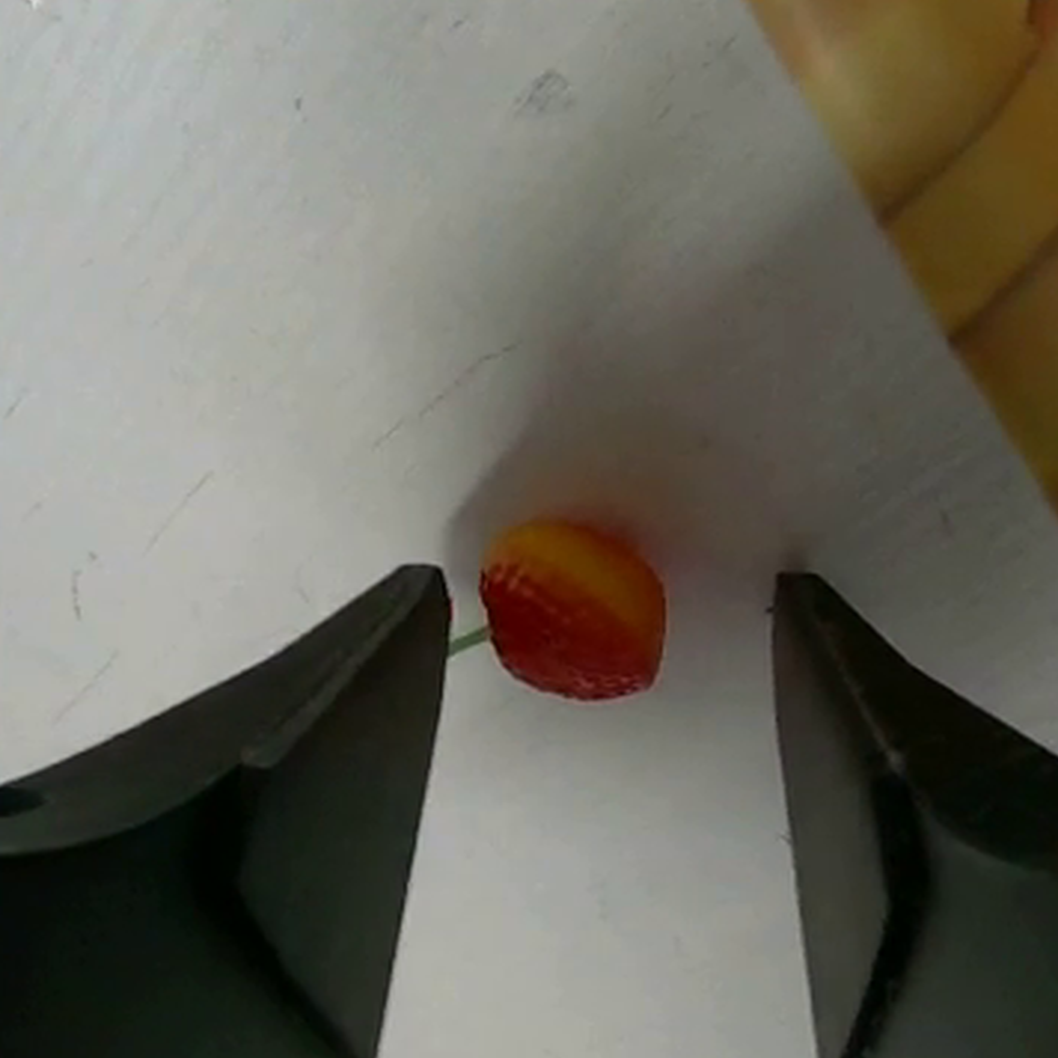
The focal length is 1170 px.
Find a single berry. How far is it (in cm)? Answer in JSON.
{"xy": [575, 610], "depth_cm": 14.0}
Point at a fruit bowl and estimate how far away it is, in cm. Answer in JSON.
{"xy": [1056, 310], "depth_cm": 5.7}
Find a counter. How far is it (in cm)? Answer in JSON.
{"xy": [72, 185], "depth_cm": 13.1}
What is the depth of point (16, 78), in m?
0.124
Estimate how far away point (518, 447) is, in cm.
14.3
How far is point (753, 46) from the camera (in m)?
0.108
